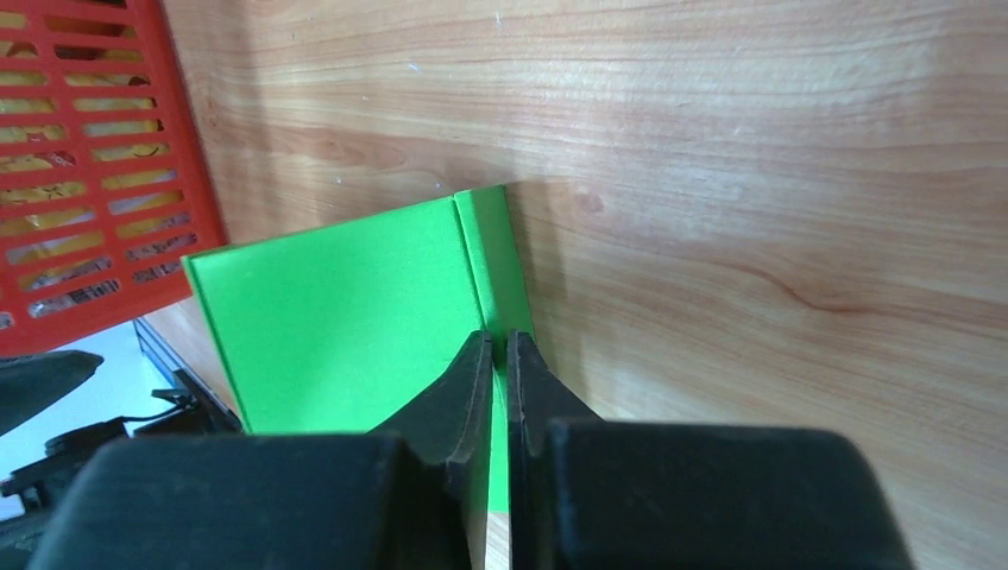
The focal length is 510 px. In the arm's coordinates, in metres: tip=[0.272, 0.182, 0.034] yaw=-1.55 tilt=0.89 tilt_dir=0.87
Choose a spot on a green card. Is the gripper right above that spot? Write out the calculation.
Green card: pixel (347, 303)
Spot straight below the gripper: (535, 317)
Offset right in the image: about -0.047 m
Offset up in the image: about 0.005 m
Image right, in the arm's axes = (cos(yaw), sin(yaw)) = (cos(-1.55), sin(-1.55)) = (0.021, -1.000)
Image up, in the arm's axes = (-sin(yaw), cos(yaw)) = (1.000, 0.021)
Move = offset right * image right + offset up * image up = -0.047 * (0.021, -1.000) + 0.005 * (1.000, 0.021) = (0.004, 0.047) m
Target = tip + move = (0.272, 0.182) + (0.004, 0.047) = (0.276, 0.229) m
Distance to move = sqrt(0.004^2 + 0.047^2) = 0.047 m
Lined up (within 0.02 m)? 0.047 >= 0.02, so no
